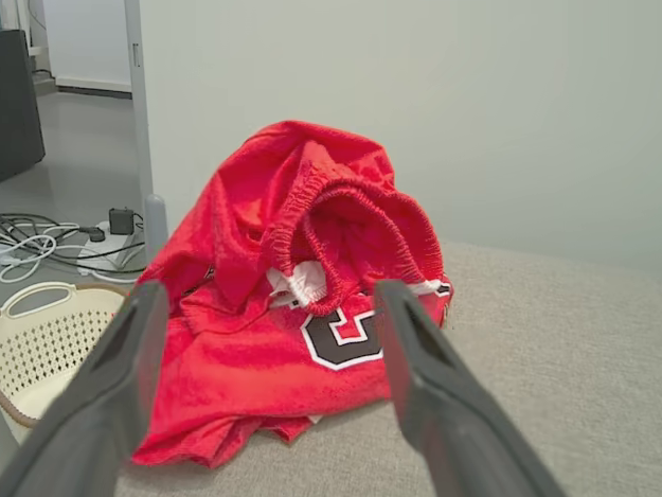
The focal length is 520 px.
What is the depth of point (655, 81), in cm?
64.5
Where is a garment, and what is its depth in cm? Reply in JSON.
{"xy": [304, 229], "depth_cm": 29.9}
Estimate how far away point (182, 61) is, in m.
0.843
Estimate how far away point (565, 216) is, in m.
0.751
